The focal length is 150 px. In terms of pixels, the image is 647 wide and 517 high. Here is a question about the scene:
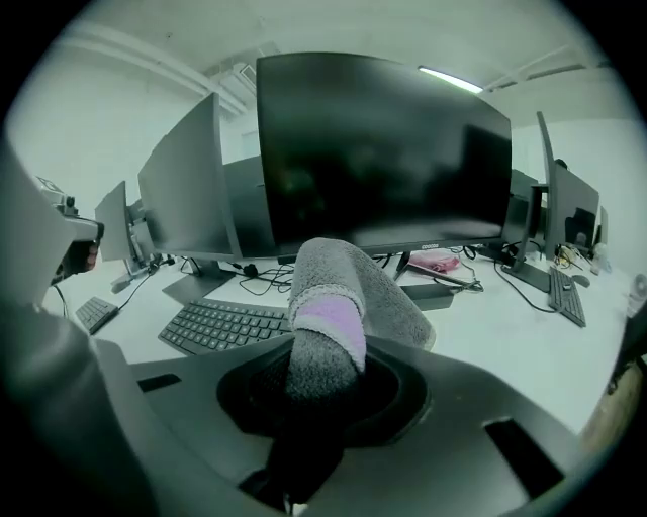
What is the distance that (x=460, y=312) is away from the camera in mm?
237

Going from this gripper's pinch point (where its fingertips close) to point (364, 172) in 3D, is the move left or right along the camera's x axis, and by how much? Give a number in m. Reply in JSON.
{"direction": "right", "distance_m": 0.070}

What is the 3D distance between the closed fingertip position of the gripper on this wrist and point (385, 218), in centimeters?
22.7

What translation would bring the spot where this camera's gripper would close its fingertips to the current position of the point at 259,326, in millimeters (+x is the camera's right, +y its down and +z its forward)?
(-102, 62, 124)

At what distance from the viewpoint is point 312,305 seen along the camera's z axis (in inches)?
3.12

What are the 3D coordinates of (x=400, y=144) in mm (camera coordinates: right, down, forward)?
(127, -189, 207)

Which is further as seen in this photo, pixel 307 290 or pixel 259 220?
pixel 259 220

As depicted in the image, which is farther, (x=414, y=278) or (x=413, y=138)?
(x=414, y=278)

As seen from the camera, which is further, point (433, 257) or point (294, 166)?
point (433, 257)

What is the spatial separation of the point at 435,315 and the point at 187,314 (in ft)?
1.643

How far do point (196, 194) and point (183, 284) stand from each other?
34.0cm

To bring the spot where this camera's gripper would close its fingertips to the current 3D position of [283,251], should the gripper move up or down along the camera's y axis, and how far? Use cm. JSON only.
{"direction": "up", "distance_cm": 6.3}

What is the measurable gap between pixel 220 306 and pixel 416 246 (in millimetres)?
419

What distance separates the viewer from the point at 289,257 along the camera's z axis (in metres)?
0.267

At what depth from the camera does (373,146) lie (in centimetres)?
20.7

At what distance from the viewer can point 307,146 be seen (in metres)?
0.199

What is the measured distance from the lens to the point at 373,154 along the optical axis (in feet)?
0.697

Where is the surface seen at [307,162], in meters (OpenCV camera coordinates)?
(-0.026, -0.145, 0.209)

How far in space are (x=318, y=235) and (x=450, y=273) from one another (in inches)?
15.54

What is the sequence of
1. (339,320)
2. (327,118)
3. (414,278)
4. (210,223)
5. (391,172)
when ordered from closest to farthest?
(339,320) < (327,118) < (391,172) < (210,223) < (414,278)

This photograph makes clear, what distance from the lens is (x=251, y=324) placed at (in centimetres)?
23.4

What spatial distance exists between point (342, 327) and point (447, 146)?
0.362m

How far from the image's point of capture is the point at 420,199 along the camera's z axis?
0.817ft

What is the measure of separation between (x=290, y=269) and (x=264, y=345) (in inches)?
15.77

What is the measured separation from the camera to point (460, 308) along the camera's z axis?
0.808ft

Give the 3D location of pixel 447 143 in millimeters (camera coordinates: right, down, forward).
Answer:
(234, -218, 205)

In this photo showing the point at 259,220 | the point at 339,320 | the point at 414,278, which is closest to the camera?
the point at 339,320
